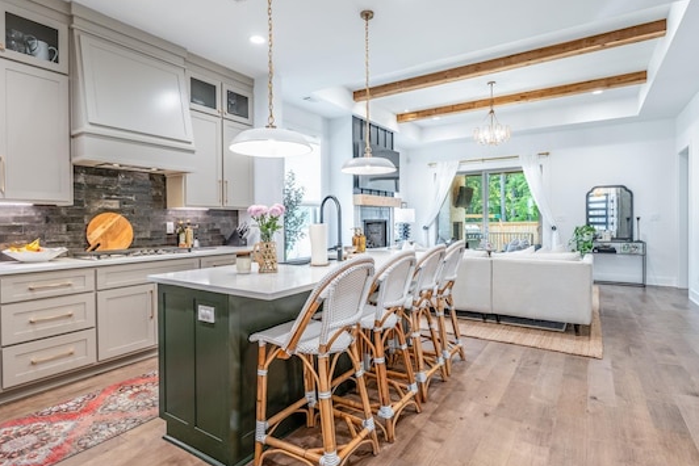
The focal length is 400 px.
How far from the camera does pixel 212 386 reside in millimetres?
1986

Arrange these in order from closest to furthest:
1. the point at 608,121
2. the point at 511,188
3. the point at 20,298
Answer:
the point at 20,298 → the point at 608,121 → the point at 511,188

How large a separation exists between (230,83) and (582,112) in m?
5.77

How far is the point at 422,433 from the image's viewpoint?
226 centimetres

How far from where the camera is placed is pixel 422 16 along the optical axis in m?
3.32

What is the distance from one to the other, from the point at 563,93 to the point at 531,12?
3.12 m

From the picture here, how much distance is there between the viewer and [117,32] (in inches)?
133

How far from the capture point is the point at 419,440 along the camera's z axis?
2.19m

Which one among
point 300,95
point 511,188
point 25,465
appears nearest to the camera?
point 25,465

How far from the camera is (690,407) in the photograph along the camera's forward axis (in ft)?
8.29

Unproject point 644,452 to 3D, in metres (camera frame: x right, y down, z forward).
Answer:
(1.49, 1.11, 2.06)

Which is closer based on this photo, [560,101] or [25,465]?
[25,465]

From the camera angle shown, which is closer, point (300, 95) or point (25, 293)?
point (25, 293)

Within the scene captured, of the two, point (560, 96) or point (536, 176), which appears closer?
point (560, 96)

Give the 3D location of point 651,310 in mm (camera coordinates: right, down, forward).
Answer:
(3767, 966, 5051)

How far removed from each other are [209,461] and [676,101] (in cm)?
698

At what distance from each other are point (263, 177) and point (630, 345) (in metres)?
4.09

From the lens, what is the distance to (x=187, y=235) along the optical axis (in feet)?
14.0

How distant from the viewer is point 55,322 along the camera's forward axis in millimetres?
2864

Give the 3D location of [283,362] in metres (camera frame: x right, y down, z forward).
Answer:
(-0.37, 0.72, 2.26)

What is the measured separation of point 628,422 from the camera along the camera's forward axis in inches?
93.1

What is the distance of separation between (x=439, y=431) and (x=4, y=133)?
11.4 feet

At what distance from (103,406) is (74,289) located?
34.4 inches
